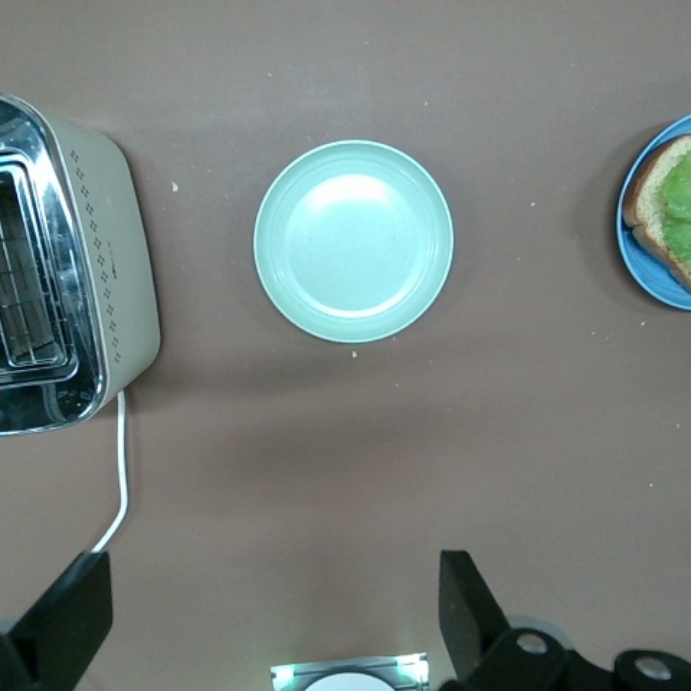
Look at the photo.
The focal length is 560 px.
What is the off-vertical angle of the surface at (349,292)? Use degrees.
89 degrees
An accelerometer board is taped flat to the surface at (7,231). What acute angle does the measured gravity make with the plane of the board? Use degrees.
42 degrees
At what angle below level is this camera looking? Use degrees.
77 degrees
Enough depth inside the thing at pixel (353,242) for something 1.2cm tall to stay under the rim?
Yes
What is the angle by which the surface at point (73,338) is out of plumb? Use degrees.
81 degrees
